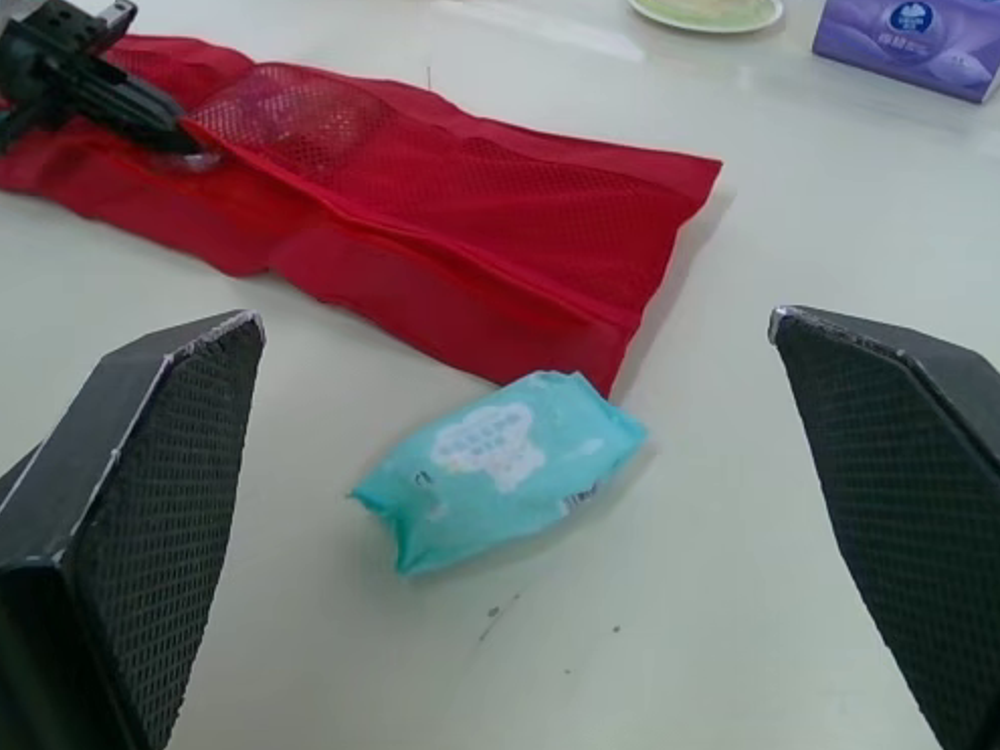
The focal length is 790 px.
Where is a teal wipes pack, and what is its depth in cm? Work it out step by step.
Pixel: (500, 470)
Opposite edges: (471, 406), (533, 533)
Apparent span = sqrt((533 - 471)**2 + (533 - 406)**2) = 141 px
Real span ~ 4.9 cm
Distance = focal length * real span / apparent span = 790 * 4.9 / 141 = 27.5 cm
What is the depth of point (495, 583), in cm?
25.2
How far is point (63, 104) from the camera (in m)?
0.421
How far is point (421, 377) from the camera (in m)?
0.322
